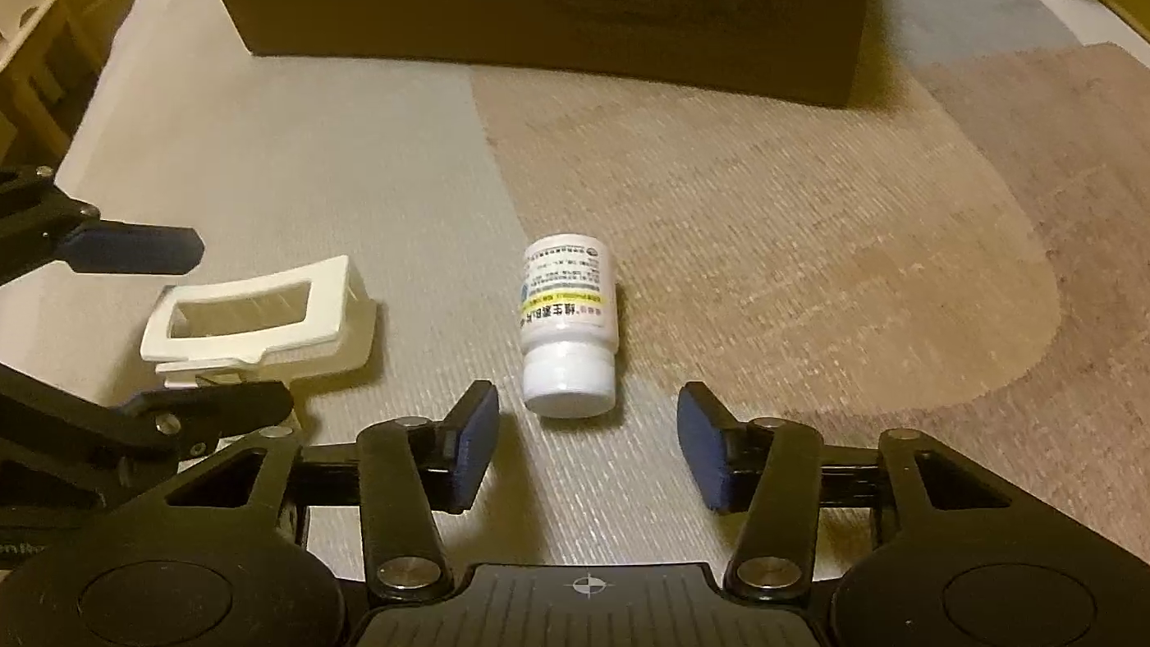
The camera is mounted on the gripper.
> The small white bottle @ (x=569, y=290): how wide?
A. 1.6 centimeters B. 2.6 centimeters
B. 2.6 centimeters
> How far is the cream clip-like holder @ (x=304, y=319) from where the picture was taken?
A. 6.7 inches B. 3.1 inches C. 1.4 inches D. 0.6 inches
A. 6.7 inches
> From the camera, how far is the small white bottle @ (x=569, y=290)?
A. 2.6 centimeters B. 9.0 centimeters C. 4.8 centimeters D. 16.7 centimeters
D. 16.7 centimeters
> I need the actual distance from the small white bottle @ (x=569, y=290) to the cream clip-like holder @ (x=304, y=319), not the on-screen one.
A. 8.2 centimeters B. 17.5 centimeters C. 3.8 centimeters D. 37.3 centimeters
A. 8.2 centimeters
